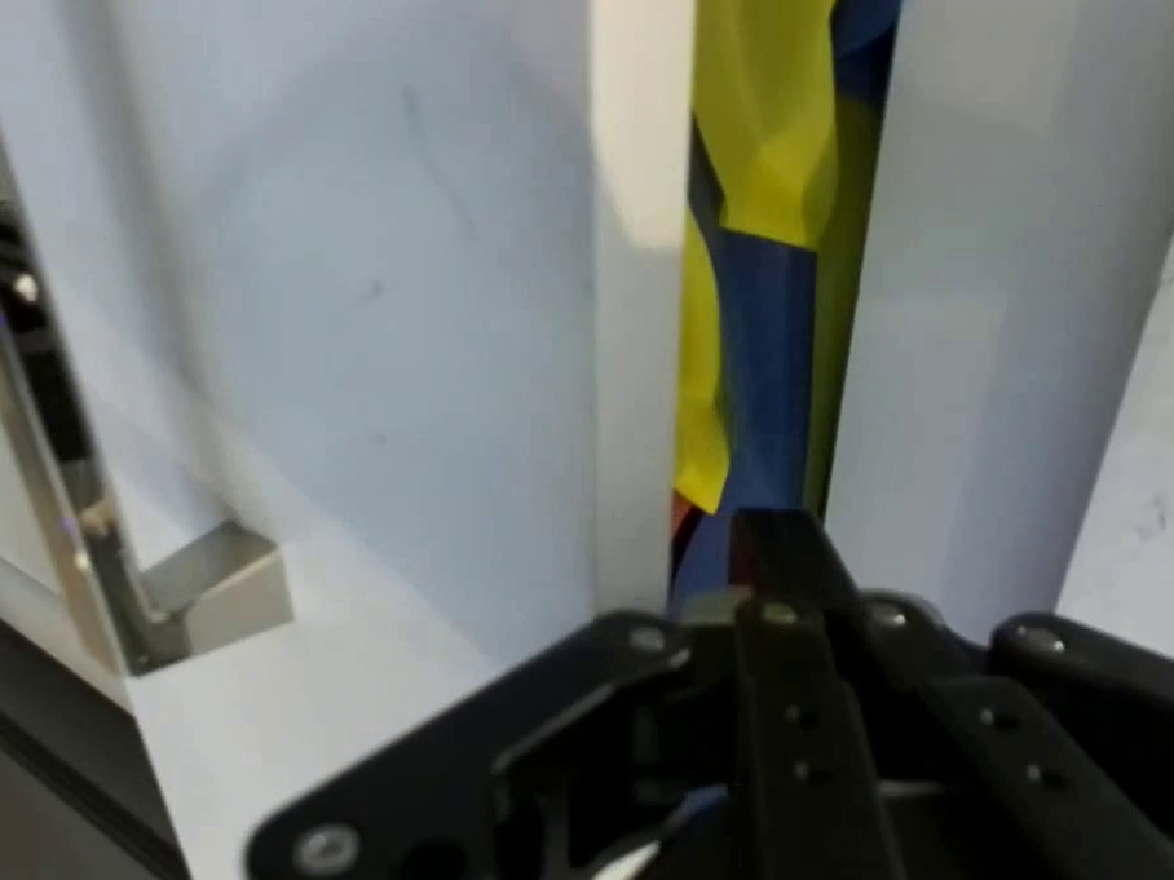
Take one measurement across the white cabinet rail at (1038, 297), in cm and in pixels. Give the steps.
True span ≈ 5.3 cm
Edge pixels: (868, 243), (1140, 329)
Apparent span = √((1140 - 868)² + (329 - 243)²) = 285 px
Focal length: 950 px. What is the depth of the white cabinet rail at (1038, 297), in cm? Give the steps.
Depth = focal length · true span / apparent span = 950 · 5.3 / 285 = 17.7 cm
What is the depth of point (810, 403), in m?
0.221
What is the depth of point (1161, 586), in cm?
18.1
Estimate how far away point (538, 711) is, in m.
0.105
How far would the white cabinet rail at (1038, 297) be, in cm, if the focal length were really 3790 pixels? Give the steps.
Depth = focal length · true span / apparent span = 3790 · 5.3 / 285 = 70.5 cm
